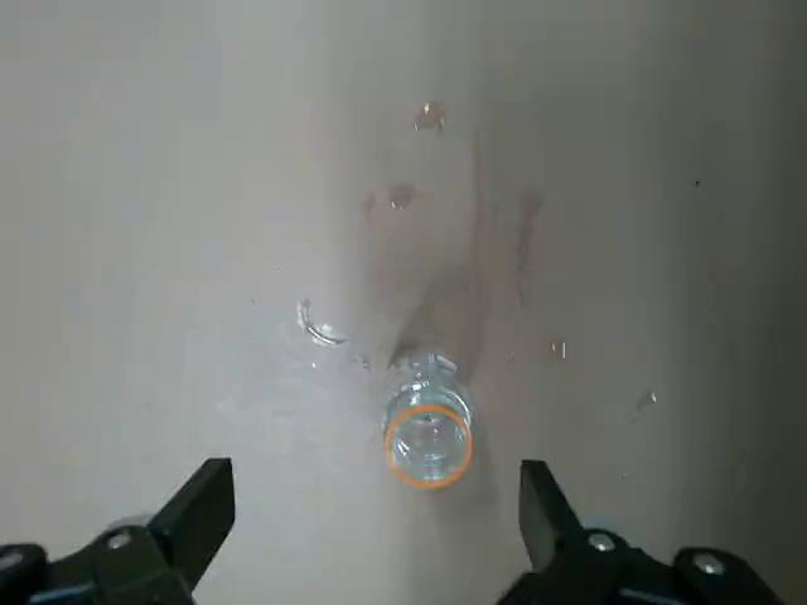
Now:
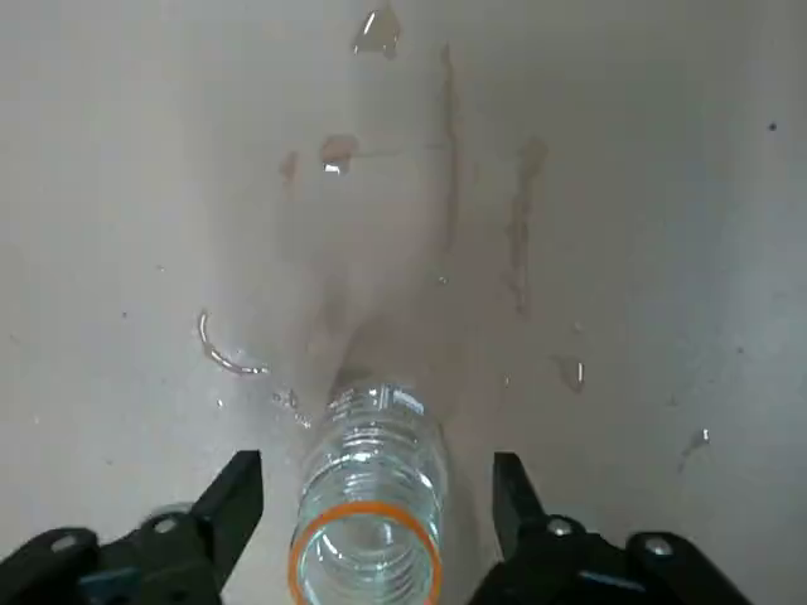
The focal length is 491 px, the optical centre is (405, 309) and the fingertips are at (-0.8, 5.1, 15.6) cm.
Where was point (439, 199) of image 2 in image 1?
[468, 227]
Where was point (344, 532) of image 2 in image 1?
[417, 425]
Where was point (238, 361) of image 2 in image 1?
[329, 335]
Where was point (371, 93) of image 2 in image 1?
[425, 156]
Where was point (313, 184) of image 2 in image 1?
[384, 216]
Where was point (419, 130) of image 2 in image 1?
[457, 181]
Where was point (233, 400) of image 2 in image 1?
[324, 363]
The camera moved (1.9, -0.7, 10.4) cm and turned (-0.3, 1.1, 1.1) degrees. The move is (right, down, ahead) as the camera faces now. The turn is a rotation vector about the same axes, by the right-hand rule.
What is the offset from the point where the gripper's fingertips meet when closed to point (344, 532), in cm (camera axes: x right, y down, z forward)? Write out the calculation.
In image 1: (417, 425)
Lens distortion: small
With the camera's turn undone = (417, 425) rotated by (0.3, -1.1, -1.1) degrees = (410, 422)
Shift in y = 422 - 532 = -110 px
Pixels from centre = 422 - 309 = 113 px
Depth = (focal length * move down - pixels from centre * move ahead) / shift = (491 * (-0.7) - 113 * 10.4) / (-110) = (-343.7 - 1175.2) / (-110) = -1518.9 / (-110) = 13.8 cm
Right of the camera = (x - centre x) * depth / focal length = (344 - 405) * 13.8 / 491 = -1.7 cm
Down from the camera = (y - centre y) * depth / focal length = (532 - 309) * 13.8 / 491 = 6.3 cm
Offset = (right, down, depth) - fingertips = (-1.7, 6.3, 13.8) - (-0.8, 5.1, 15.6) = (-0.9, 1.2, -1.8) cm
If I closed now, would that point be between the fingertips? maybe
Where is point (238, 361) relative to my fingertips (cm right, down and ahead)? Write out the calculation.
In image 1: (329, 335)
Lens distortion: small
With the camera's turn undone = (329, 335) rotated by (0.3, -1.1, -1.1) degrees = (320, 334)
Shift in x = 320 - 238 = 82 px
Pixels from centre = 320 - 405 = -85 px
Depth = (focal length * move right - pixels from centre * move ahead) / shift = (491 * 1.9 - (-85) * 10.4) / 82 = (932.9 - (-884)) / 82 = 1816.9 / 82 = 22.2 cm
Right of the camera = (x - centre x) * depth / focal length = (238 - 405) * 22.2 / 491 = -7.6 cm
Down from the camera = (y - centre y) * depth / focal length = (361 - 309) * 22.2 / 491 = 2.4 cm
Offset = (right, down, depth) - fingertips = (-7.6, 2.4, 22.2) - (-0.8, 5.1, 15.6) = (-6.8, -2.7, 6.6) cm
If I closed now, would that point be between the fingertips? no
